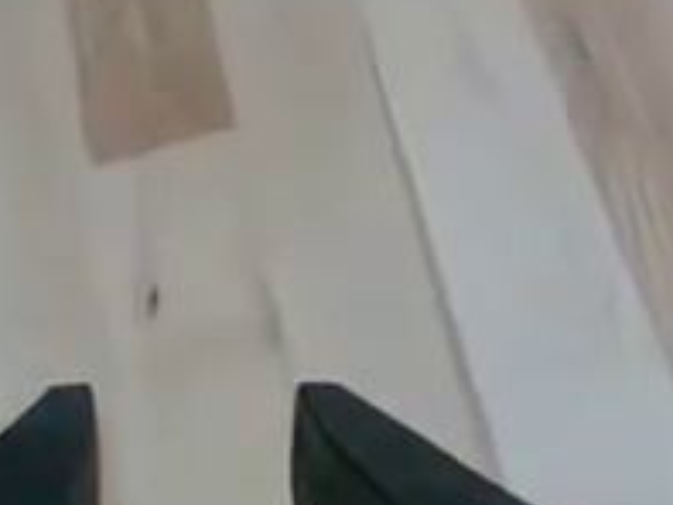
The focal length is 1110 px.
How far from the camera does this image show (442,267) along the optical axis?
1.001ft

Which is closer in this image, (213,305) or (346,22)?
(213,305)

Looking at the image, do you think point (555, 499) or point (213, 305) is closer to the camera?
point (555, 499)

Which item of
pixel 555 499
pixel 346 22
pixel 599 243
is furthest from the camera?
pixel 346 22

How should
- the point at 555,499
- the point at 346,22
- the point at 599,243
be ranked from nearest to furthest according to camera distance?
1. the point at 555,499
2. the point at 599,243
3. the point at 346,22

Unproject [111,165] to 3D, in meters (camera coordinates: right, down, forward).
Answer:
(-0.069, -0.027, 0.334)

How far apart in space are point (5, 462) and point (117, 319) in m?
0.231

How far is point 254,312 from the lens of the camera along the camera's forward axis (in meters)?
0.306

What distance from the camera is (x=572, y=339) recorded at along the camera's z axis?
0.959 ft

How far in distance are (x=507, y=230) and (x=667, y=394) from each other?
0.056 metres

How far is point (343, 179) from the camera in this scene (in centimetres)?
32.0

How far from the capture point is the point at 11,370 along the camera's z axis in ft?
1.010

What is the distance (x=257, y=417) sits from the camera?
0.293m

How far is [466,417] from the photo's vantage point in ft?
0.942

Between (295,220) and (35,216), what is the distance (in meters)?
0.080

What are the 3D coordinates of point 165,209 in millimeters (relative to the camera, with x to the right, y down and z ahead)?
(-51, -13, 324)

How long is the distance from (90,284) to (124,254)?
0.013 metres

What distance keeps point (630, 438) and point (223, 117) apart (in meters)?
0.142

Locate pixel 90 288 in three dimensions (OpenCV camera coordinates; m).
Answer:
(-0.071, 0.010, 0.316)

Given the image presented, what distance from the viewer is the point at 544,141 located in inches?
12.49

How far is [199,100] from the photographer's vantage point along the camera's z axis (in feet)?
1.111

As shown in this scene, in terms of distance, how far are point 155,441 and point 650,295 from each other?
0.129 meters
